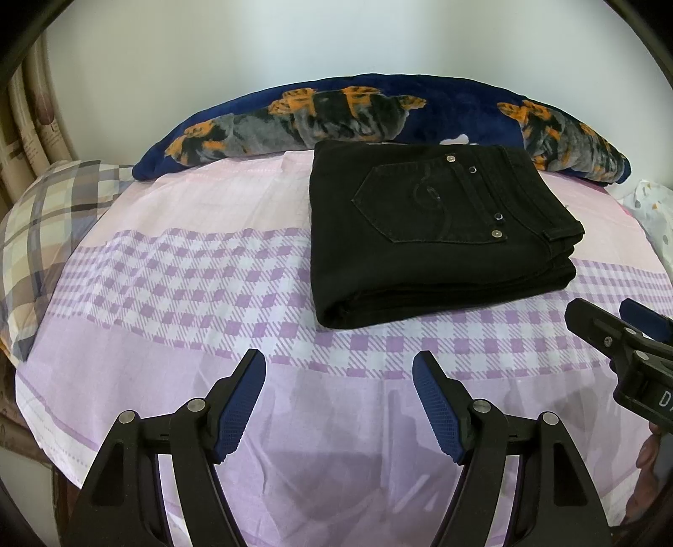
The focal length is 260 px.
For this image, determine the depth of point [499, 107]. A rough figure will do. Say it as you would aloud.
=> twenty-nine centimetres
Looking at this photo, what's the depth of point [423, 419]? A rough figure will do. Say it as you would aloud.
=> fourteen centimetres
What's nearer the camera in this picture, point [480, 245] or point [329, 183]?
=> point [480, 245]
What's the distance to point [514, 129] from the camera position? A rough figure will do. Say it as you would aloud.
=> thirty centimetres
Which is the closer of the two, point [469, 383] or point [287, 67]?
=> point [469, 383]
If I drew a straight line from point [469, 383] to point [499, 107], how long would it be? A rough figure will do. Say it as you would aloud.
=> forty-two centimetres
